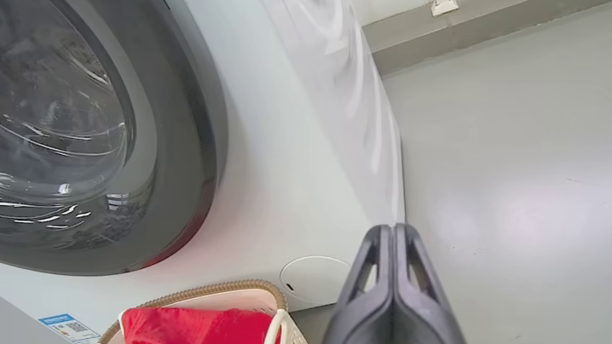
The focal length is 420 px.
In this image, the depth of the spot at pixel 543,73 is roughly 36.0 inches.
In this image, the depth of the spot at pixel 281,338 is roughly 18.6 inches.
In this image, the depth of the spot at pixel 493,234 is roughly 24.5 inches.
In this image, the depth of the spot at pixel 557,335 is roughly 17.9 inches.
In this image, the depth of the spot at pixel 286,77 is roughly 16.0 inches.
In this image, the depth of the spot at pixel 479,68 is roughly 41.9 inches.
